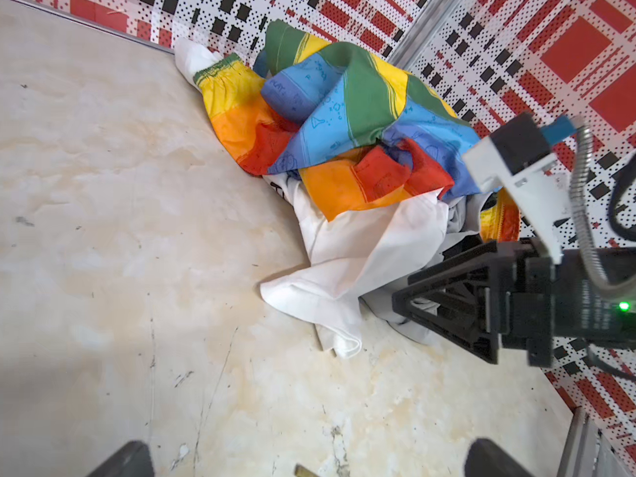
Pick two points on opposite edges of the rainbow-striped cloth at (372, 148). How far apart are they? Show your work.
Actual size ≈ 34.7 cm
Edge pixels: (223, 59), (455, 198)
Size in pixels = √((455 - 223)² + (198 - 59)²) = 270 px
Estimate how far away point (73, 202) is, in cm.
26.1
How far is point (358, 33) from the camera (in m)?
0.657
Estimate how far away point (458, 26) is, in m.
0.668
